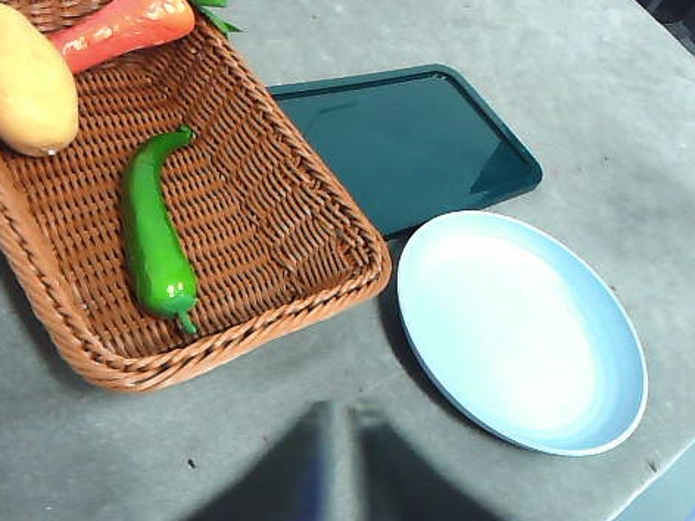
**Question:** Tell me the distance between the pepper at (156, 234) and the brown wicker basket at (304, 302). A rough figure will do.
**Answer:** 4 inches

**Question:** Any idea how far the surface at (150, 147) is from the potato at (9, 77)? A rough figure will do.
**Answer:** 3 inches

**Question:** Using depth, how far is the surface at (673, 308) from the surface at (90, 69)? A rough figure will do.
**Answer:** 20 inches

